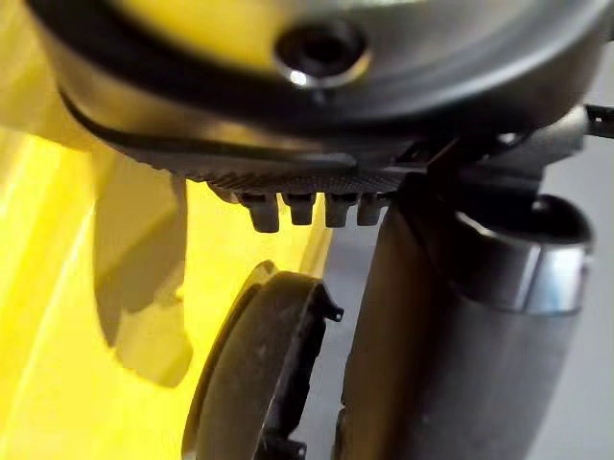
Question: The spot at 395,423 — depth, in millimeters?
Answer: I'd estimate 60 mm.

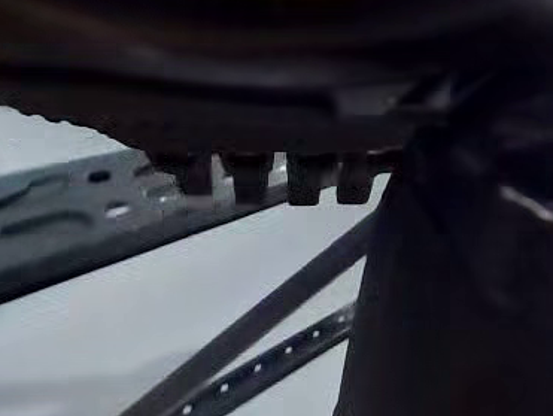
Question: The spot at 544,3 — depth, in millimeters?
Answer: I'd estimate 44 mm.

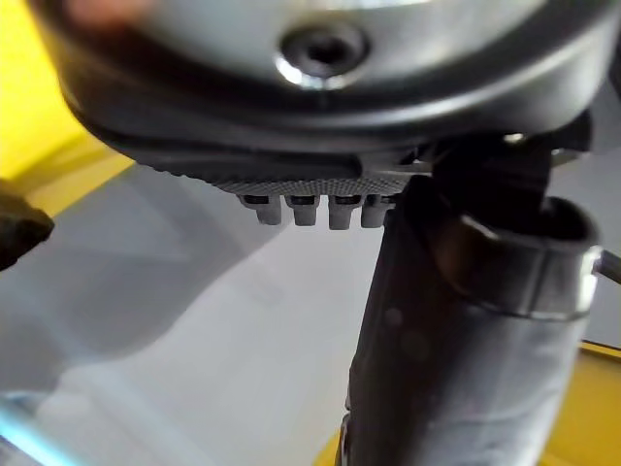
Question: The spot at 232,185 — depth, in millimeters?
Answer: I'd estimate 80 mm.

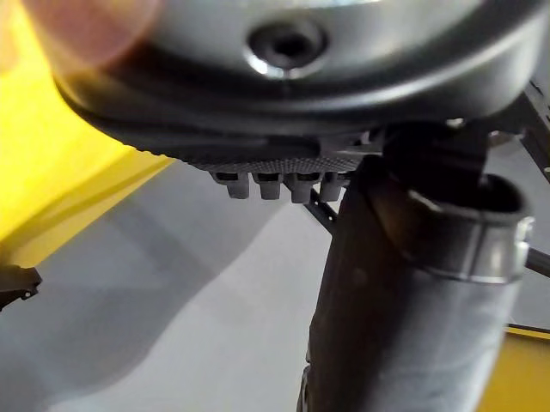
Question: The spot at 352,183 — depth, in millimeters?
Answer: I'd estimate 65 mm.

